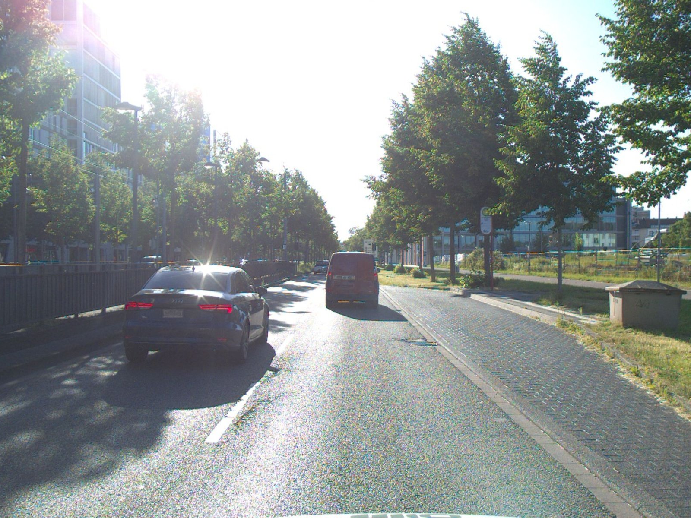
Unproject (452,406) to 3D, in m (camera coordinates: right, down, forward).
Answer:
(1.15, 1.51, 7.47)

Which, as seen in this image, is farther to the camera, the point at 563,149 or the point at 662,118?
the point at 563,149

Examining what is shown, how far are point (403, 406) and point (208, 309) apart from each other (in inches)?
121

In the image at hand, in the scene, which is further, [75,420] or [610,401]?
[610,401]

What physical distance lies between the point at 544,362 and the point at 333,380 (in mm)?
3308

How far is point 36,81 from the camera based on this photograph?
12.2 m

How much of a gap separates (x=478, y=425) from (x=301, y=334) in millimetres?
8317

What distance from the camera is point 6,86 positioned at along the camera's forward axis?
10.8 m

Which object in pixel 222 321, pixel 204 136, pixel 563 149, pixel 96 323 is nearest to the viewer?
pixel 222 321

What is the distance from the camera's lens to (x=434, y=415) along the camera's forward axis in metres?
7.10

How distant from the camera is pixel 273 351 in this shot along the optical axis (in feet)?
39.0

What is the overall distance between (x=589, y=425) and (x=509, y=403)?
1322 mm

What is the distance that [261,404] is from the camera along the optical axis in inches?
293

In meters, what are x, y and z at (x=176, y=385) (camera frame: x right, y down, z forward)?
(-2.06, 1.47, 8.59)

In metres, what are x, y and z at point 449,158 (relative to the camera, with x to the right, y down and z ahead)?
(4.52, -4.17, 30.12)

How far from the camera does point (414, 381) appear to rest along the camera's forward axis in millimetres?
9019

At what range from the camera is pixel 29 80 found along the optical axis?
10.8 m

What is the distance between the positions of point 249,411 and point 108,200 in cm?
4636

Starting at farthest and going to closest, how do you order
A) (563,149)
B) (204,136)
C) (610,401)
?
(204,136)
(563,149)
(610,401)

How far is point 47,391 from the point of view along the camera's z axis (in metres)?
8.05

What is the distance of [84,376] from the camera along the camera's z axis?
361 inches

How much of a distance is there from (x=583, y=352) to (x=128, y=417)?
23.7 feet

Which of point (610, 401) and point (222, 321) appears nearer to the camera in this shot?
point (610, 401)
